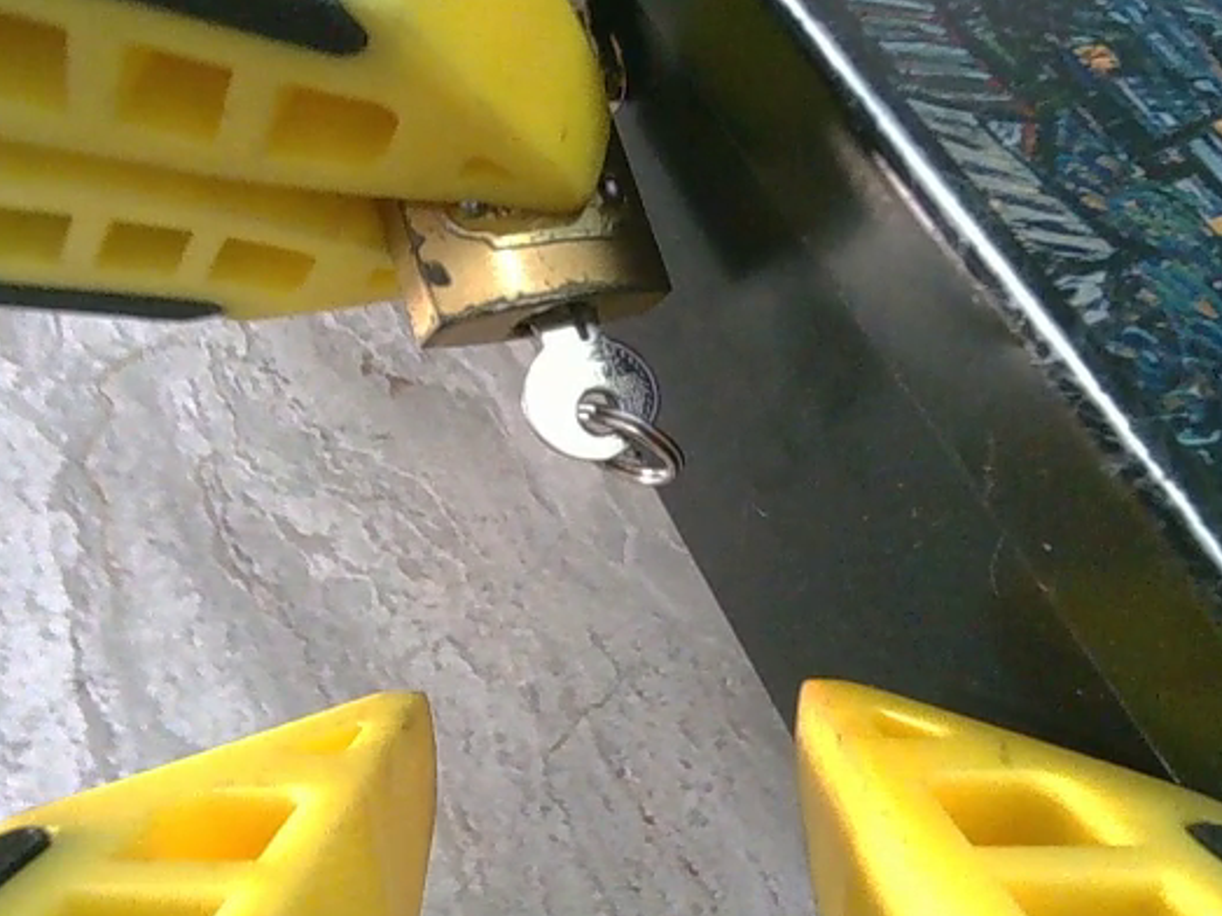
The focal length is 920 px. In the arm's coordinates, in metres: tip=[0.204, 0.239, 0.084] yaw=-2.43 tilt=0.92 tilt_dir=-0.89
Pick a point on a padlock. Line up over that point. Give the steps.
Padlock: pixel (482, 269)
Where the gripper would land: (601, 782)
Offset right in the picture ~ -0.014 m
Offset up in the picture ~ 0.042 m
Picture right, in the arm's axes = (cos(yaw), sin(yaw)) = (cos(-2.43), sin(-2.43)) = (-0.757, -0.653)
Picture up, in the arm's axes = (-sin(yaw), cos(yaw)) = (0.653, -0.757)
Move = offset right * picture right + offset up * picture up = -0.014 * (-0.757, -0.653) + 0.042 * (0.653, -0.757) = (0.038, -0.023) m
Target = tip + move = (0.204, 0.239) + (0.038, -0.023) = (0.242, 0.216) m
Distance to move = sqrt(0.038**2 + (-0.023)**2) = 0.044 m
Lined up before the move (within 0.02 m)? 0.044 >= 0.02, so no
